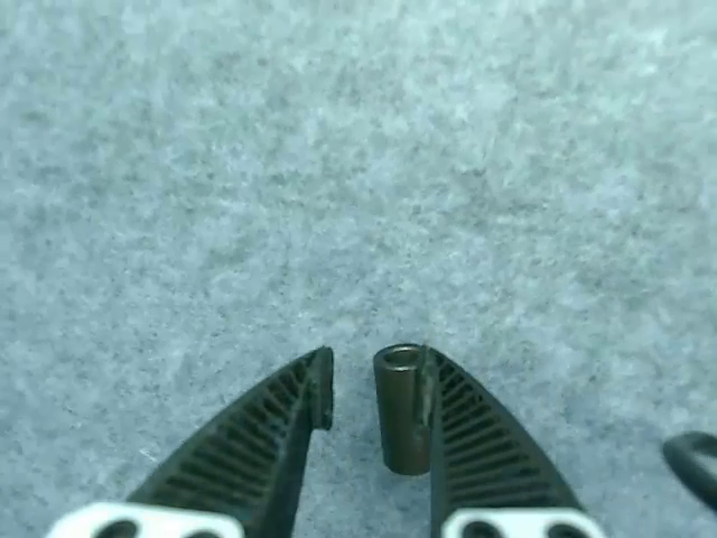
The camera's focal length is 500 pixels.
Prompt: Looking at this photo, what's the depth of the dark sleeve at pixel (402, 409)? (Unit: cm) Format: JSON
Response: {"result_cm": 13.8}

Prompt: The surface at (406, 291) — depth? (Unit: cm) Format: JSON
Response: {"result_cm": 14.6}

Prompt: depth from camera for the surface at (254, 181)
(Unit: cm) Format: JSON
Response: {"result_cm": 14.5}

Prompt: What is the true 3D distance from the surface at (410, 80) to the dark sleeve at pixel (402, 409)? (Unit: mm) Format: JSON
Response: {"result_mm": 87}

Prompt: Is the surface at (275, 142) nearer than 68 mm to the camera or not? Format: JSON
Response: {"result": false}

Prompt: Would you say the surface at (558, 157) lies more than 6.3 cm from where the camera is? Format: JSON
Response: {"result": true}

